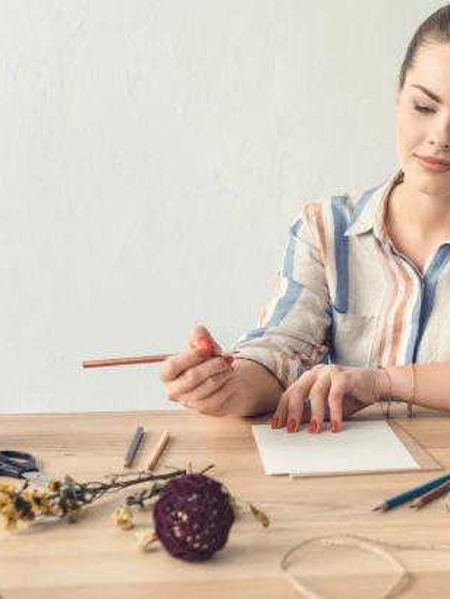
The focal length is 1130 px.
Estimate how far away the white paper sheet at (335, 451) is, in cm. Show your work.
Edges: (257, 451), (409, 445)
Actual span across the view ≈ 16.6 cm
Span in the image = √((409 − 257)² + (451 − 445)²) = 152 px
Distance from the camera = focal length × actual span ÷ span in the image = 1130 × 16.6 ÷ 152 = 123.4 cm
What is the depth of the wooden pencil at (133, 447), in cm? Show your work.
Edges: (143, 426), (125, 468)
Actual span across the view ≈ 4.9 cm
Span in the image = √((143 − 125)² + (468 − 426)²) = 46 px
Distance from the camera = focal length × actual span ÷ span in the image = 1130 × 4.9 ÷ 46 = 120.4 cm
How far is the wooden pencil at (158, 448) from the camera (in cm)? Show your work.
Edges: (168, 431), (148, 470)
Actual span across the view ≈ 4.7 cm
Span in the image = √((168 − 148)² + (470 − 431)²) = 44 px
Distance from the camera = focal length × actual span ÷ span in the image = 1130 × 4.7 ÷ 44 = 120.7 cm
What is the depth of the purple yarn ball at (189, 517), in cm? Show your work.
Edges: (194, 472), (194, 562)
Actual span across the view ≈ 6.9 cm
Span in the image = 562 − 472 = 90 px
Distance from the camera = focal length × actual span ÷ span in the image = 1130 × 6.9 ÷ 90 = 86.6 cm
